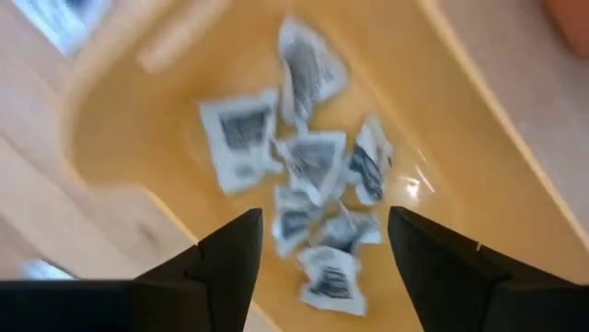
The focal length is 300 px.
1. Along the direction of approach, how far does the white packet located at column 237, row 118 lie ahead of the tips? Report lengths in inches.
Roughly 3.2 inches.
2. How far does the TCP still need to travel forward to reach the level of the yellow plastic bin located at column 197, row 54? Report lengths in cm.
Roughly 7.0 centimetres.
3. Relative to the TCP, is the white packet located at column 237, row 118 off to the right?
No.
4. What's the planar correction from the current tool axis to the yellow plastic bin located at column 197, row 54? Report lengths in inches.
2.5 inches left and 2.2 inches up.
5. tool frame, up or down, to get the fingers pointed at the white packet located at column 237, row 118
Up.
